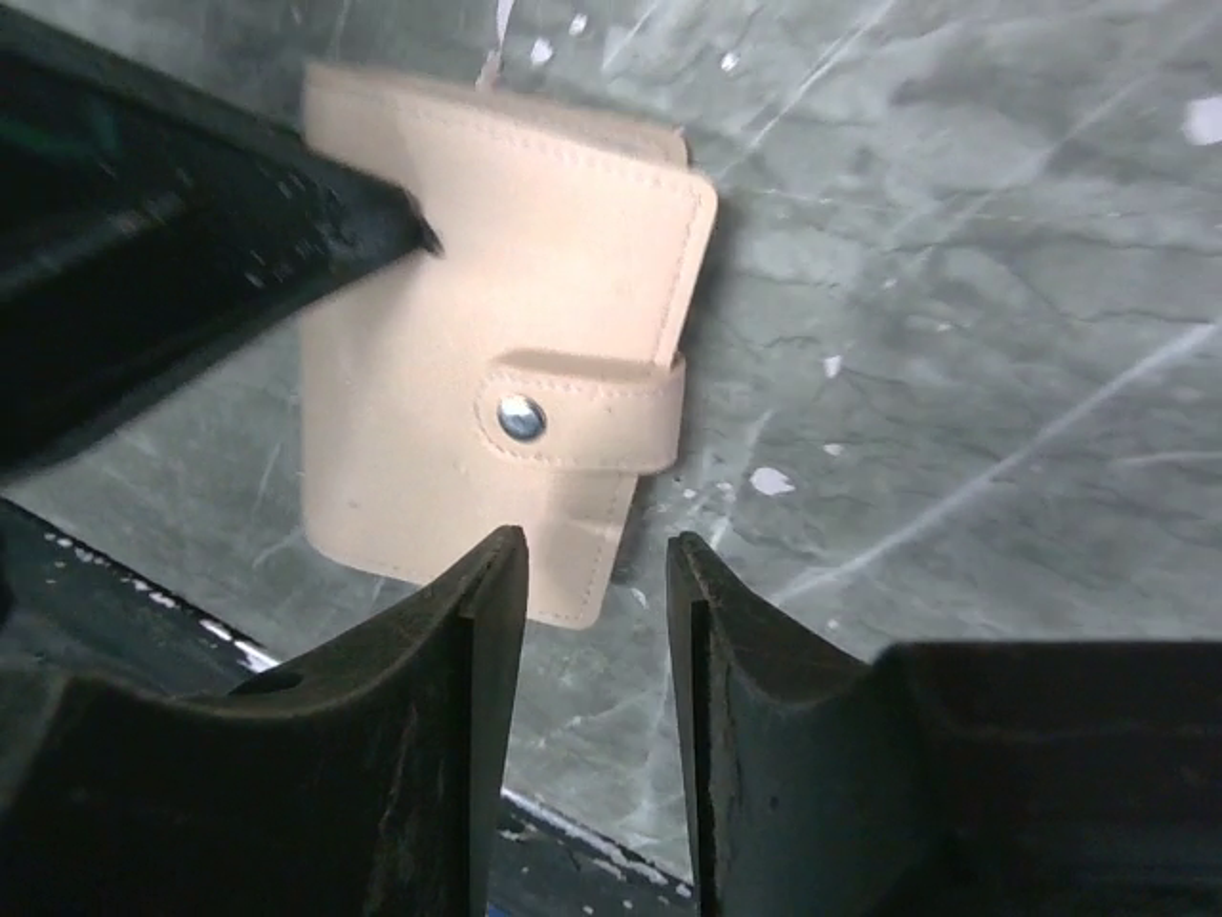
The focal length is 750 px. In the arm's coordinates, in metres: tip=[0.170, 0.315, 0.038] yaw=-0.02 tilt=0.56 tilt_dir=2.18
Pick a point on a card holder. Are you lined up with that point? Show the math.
Card holder: pixel (501, 344)
Spot straight below the gripper: (635, 504)
Gap right in the image ≈ -0.026 m
Gap up in the image ≈ 0.034 m
Image right, in the arm's axes = (cos(yaw), sin(yaw)) = (cos(-0.02), sin(-0.02)) = (1.000, -0.020)
Image up, in the arm's axes = (-sin(yaw), cos(yaw)) = (0.020, 1.000)
Move = gap right × image right + gap up × image up = -0.026 × (1.000, -0.020) + 0.034 × (0.020, 1.000) = (-0.025, 0.035) m
Target = tip + move = (0.170, 0.315) + (-0.025, 0.035) = (0.145, 0.350) m
Distance to move = √((-0.025)² + 0.035²) = 0.043 m
Lined up (within 0.02 m)? 0.043 ≥ 0.02, so no
